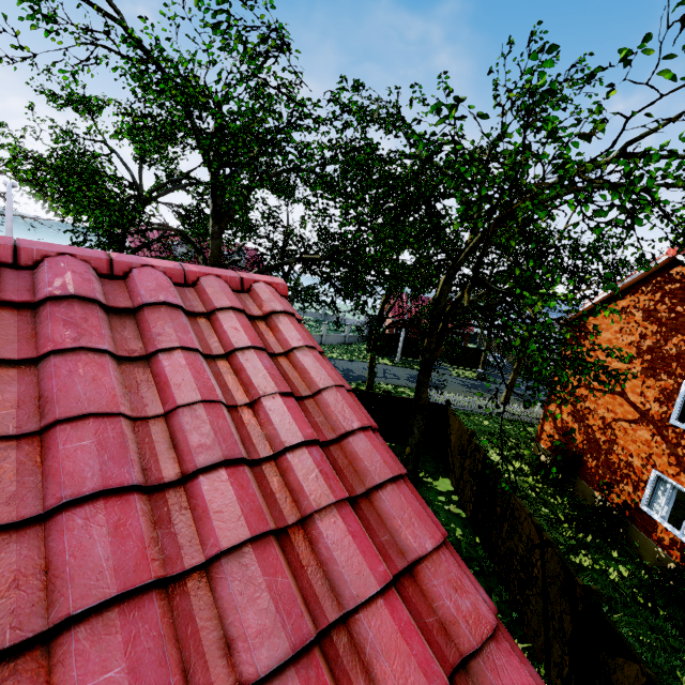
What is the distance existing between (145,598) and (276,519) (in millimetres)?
681

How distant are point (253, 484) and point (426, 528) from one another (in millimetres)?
1175

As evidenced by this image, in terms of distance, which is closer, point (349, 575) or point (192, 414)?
point (349, 575)

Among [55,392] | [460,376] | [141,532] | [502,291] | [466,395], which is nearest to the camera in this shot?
[141,532]

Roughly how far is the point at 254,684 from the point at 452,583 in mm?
1228

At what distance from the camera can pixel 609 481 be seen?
12758 mm

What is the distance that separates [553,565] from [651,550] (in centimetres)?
658

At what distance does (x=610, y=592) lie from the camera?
9.27 meters

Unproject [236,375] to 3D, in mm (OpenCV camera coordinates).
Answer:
(-797, 244, 2562)

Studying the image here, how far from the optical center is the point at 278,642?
56.1 inches

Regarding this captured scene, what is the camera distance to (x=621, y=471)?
12320 millimetres

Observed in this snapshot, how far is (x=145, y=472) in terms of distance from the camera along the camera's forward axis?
173 cm

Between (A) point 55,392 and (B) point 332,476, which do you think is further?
(B) point 332,476

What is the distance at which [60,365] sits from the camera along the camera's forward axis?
1899mm

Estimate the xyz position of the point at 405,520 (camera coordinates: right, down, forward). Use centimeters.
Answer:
(41, 116, 223)

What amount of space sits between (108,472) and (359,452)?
152 cm

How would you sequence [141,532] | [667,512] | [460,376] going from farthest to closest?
[460,376] → [667,512] → [141,532]

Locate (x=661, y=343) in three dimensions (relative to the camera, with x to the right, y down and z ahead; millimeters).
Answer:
(10800, 18, 11578)

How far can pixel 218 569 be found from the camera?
157cm

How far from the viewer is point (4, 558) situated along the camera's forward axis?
1298 millimetres

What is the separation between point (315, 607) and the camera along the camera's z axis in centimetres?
168

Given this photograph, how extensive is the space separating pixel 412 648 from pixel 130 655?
1249 mm

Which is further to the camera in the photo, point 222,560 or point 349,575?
point 349,575
